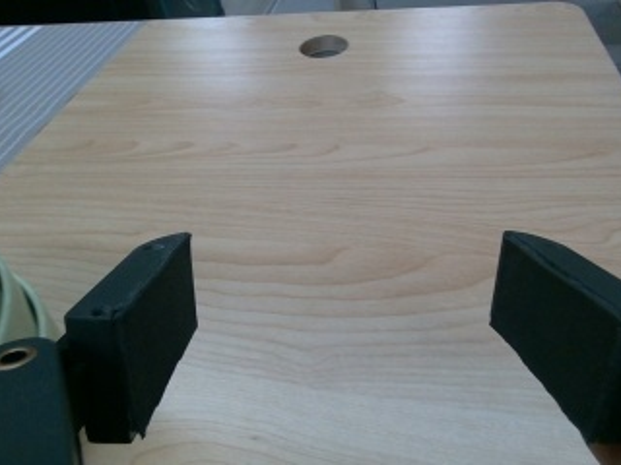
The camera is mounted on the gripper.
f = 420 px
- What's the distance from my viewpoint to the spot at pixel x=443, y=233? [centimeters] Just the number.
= 25.1
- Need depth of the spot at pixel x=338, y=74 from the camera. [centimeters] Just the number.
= 38.6
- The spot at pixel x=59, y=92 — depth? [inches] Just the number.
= 16.6
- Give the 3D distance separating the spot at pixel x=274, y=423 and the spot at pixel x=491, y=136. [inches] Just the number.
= 9.6
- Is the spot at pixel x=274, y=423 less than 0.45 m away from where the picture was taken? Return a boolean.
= True
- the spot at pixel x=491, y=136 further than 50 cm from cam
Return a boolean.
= False
